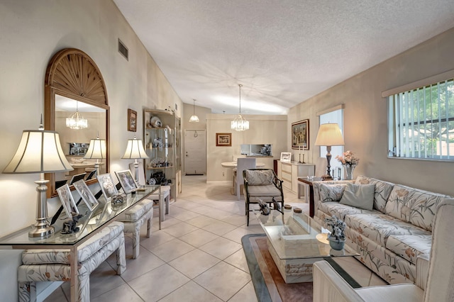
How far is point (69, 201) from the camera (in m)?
1.582
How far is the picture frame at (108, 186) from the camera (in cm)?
226.8
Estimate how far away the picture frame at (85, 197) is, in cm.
186.9
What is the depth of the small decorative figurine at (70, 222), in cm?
137.0
